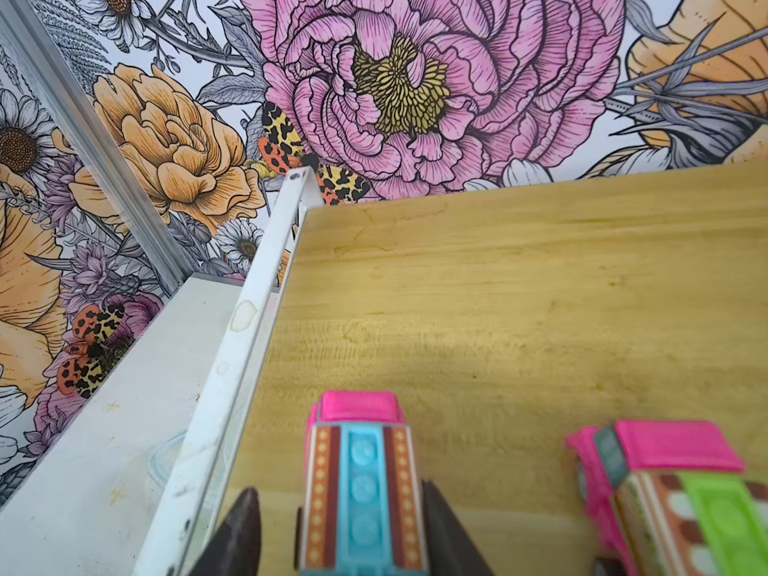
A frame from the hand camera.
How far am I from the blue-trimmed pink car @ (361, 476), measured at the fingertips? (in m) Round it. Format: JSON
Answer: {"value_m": 0.01}
